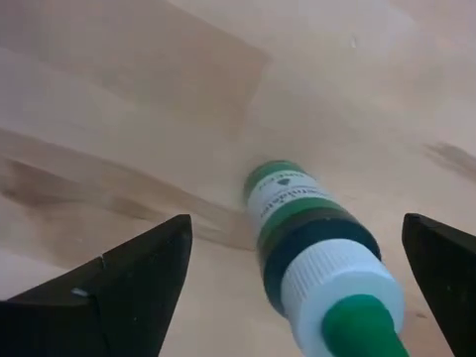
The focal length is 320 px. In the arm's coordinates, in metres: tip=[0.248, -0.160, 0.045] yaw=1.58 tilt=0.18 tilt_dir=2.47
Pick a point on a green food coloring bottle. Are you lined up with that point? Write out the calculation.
Green food coloring bottle: at (308, 236)
Spot straight below the gripper: (306, 233)
Error right in the image ≈ -0.002 m
Error up in the image ≈ 0.004 m
Image right, in the arm's axes = (cos(yaw), sin(yaw)) = (cos(1.58), sin(1.58)) = (-0.009, 1.000)
Image up, in the arm's axes = (-sin(yaw), cos(yaw)) = (-1.000, -0.009)
Move = error right × image right + error up × image up = -0.002 × (-0.009, 1.000) + 0.004 × (-1.000, -0.009) = (-0.004, -0.002) m
Target = tip + move = (0.248, -0.160) + (-0.004, -0.002) = (0.244, -0.162) m
Distance to move = √((-0.004)² + (-0.002)²) = 0.004 m
Lined up (within 0.02 m)? 0.004 < 0.02, so yes
